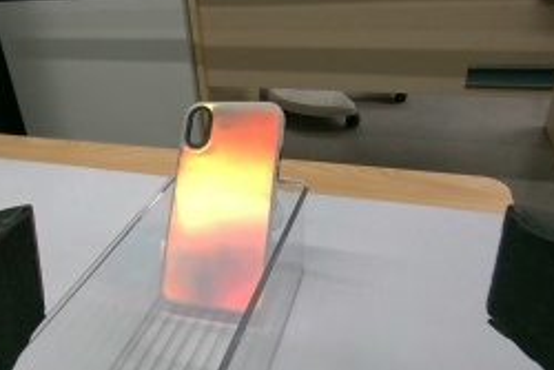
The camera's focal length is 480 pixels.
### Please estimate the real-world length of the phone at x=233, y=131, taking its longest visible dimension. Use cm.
14.2 centimeters

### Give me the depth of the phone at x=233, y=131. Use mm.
338 millimeters

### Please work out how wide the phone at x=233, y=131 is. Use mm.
71 millimeters

